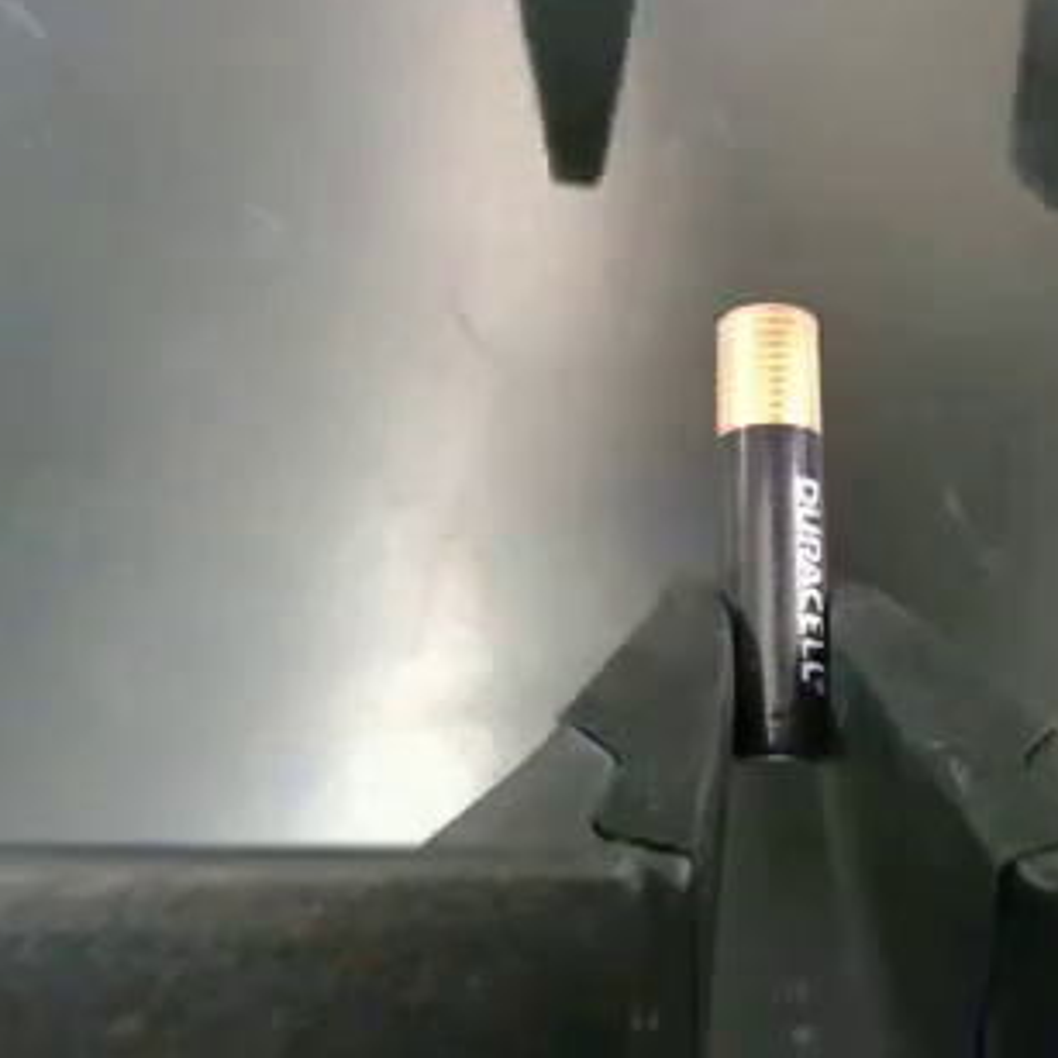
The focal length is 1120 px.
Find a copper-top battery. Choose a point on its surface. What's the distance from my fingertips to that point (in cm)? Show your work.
Where the fingertips would meet: pixel (772, 645), depth ≈ 11.0 cm
Copper-top battery: pixel (770, 511), depth ≈ 10.5 cm
Forward = object depth - fingertip depth = 10.5 - 11.0 = -0.5 cm
Right of the fingertips ≈ -0.1 cm
Down from the fingertips ≈ -1.3 cm
Straight-line distance = √(forward² + right² + down²) = √((-0.5)² + (-0.1)² + (-1.3)²) = 1.4 cm
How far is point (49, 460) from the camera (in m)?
0.163
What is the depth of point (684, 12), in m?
0.191
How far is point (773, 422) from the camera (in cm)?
10.8
